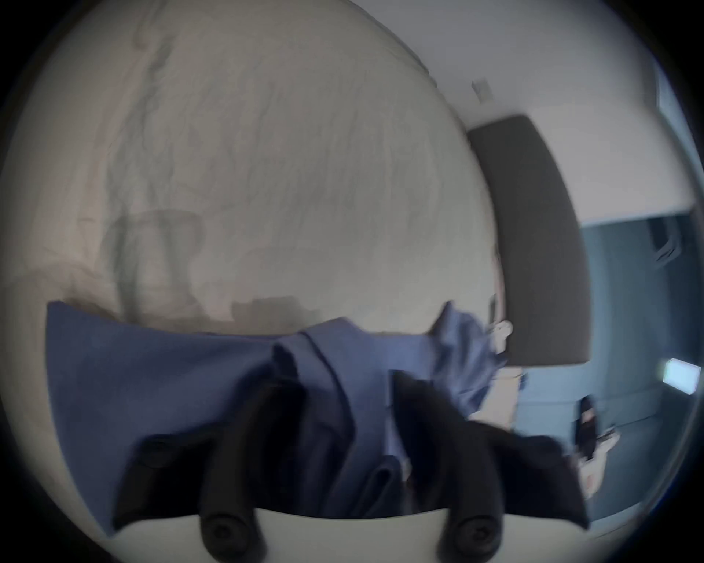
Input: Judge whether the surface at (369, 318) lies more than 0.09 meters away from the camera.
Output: yes
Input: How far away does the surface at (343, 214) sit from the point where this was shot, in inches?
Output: The surface at (343, 214) sits about 5.3 inches away.
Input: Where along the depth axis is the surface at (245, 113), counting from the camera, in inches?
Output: It's about 3.3 inches away.
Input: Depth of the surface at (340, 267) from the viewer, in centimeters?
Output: Roughly 13.0 centimeters from the viewpoint.
